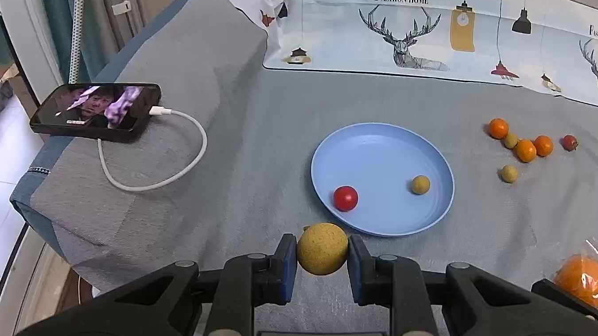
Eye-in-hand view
Q1. Does the blue plate at [378, 159] have a width smaller than 10 cm? Reply YES or NO.
A1. NO

Q2. Would the small yellow fruit at [420, 185] need to be nudged right or left to be horizontally centred in the image?
A2. Left

Q3. To place the yellow ball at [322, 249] at the phone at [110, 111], which direction across the image would it travel, left or right?
A3. Left

Q4. The small yellow fruit at [420, 185] stays put; to reach it, must the phone move farther from the camera or closer to it?
A4. Farther

Q5. In the wrist camera image, does the phone need to be moved right or left to be at the blue plate at [378, 159]?
A5. Right

Q6. Considering only the image's vertical axis, to reach the phone, which way does the small yellow fruit at [420, 185] need to move?
A6. Up

